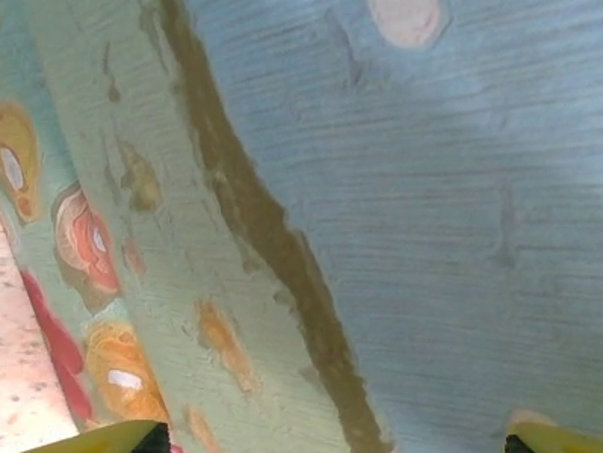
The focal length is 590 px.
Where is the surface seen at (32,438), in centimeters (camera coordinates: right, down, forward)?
(-9.2, 7.3, 20.2)

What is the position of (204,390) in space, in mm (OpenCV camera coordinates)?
(-23, 39, 140)

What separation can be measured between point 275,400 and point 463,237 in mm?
61

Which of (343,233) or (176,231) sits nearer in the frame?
(343,233)

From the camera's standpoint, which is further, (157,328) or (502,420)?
(157,328)

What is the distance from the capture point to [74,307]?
0.169 m

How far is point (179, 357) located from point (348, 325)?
0.056 m

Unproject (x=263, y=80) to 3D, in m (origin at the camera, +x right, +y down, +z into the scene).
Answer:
(-0.006, -0.023, 0.095)

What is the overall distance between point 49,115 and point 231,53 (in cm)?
6.8

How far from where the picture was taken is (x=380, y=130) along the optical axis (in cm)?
8.5

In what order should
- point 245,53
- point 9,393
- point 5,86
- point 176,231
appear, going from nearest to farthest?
point 245,53, point 176,231, point 5,86, point 9,393

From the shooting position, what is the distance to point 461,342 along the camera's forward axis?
3.47 inches

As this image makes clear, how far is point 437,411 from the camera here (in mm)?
96

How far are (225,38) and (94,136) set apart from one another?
49mm

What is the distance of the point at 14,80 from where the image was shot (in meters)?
0.149

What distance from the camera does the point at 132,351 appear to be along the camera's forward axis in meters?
0.156

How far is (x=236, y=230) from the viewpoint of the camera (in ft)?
0.364

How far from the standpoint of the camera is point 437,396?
95 mm

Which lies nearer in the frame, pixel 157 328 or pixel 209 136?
pixel 209 136

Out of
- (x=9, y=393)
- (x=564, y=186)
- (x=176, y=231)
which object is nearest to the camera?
(x=564, y=186)

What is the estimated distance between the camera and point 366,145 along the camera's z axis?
0.287 feet

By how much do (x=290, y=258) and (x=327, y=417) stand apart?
3.4 centimetres

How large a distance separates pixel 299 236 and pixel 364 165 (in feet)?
0.065
